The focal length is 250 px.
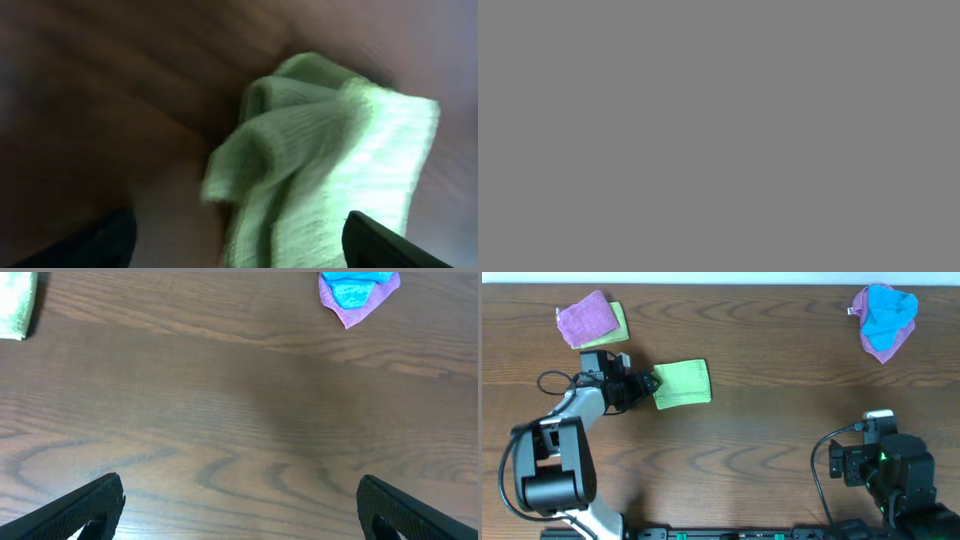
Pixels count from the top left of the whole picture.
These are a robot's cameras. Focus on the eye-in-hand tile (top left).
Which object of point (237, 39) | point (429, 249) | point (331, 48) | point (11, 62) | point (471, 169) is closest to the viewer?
point (11, 62)

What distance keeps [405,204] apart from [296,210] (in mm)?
115

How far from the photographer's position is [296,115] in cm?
10.6

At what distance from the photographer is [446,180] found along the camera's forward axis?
330 mm

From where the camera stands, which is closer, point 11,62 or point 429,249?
point 11,62

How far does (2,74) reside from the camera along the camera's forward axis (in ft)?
0.236

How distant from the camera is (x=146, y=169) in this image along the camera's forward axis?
0.329 feet

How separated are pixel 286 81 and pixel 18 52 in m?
0.096

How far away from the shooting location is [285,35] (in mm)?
131

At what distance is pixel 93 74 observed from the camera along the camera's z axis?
0.085 metres

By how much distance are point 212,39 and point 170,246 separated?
93 mm

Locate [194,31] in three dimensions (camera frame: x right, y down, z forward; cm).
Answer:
(-1.8, -4.2, 10.3)

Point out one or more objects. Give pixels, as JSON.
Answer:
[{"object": "cloth", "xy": [337, 163]}]

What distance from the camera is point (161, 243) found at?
0.110 metres

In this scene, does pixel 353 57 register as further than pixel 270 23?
Yes

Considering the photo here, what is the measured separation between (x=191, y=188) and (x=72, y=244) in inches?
2.13

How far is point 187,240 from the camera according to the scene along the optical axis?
0.117m

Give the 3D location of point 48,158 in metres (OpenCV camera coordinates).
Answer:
(-0.062, 0.008, 0.081)
